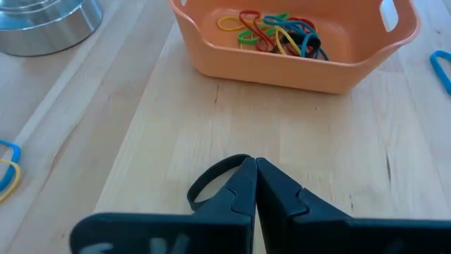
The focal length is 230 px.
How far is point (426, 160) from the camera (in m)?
0.203
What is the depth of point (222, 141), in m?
0.206
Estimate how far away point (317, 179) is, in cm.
19.1
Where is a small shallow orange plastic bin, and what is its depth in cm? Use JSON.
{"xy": [359, 44], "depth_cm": 25.0}
